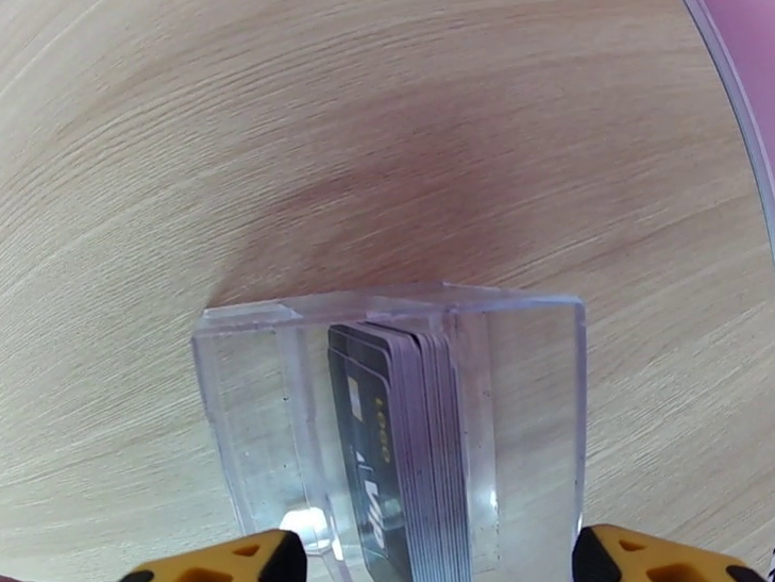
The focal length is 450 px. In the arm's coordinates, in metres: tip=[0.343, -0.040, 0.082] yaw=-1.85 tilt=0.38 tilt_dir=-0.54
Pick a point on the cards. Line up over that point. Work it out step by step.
Cards: pixel (403, 464)
Spot straight below the gripper: (440, 529)
Error right in the image ≈ -0.008 m
Error up in the image ≈ 0.018 m
Image right, in the arm's axes = (cos(yaw), sin(yaw)) = (cos(-1.85), sin(-1.85)) = (-0.276, -0.961)
Image up, in the arm's axes = (-sin(yaw), cos(yaw)) = (0.961, -0.276)
Move = error right * image right + error up * image up = -0.008 * (-0.276, -0.961) + 0.018 * (0.961, -0.276) = (0.020, 0.003) m
Target = tip + move = (0.343, -0.040) + (0.020, 0.003) = (0.363, -0.037) m
Distance to move = sqrt(0.020^2 + 0.003^2) = 0.02022 m
Lined up to begin with (within 0.02 m)? 0.02022 >= 0.02, so no
